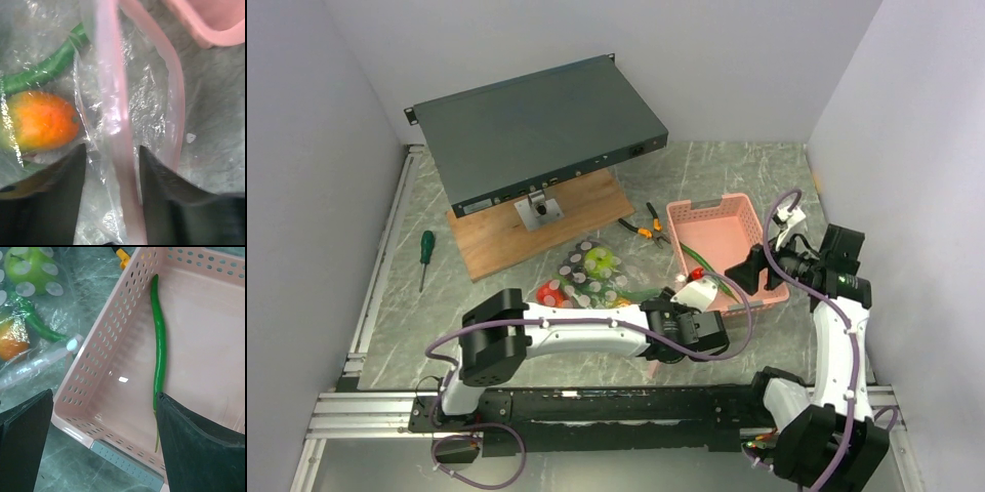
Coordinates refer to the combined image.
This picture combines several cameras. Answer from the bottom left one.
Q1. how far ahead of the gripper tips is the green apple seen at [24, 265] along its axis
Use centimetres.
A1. 23.7

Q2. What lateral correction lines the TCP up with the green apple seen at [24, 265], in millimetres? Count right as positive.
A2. -121

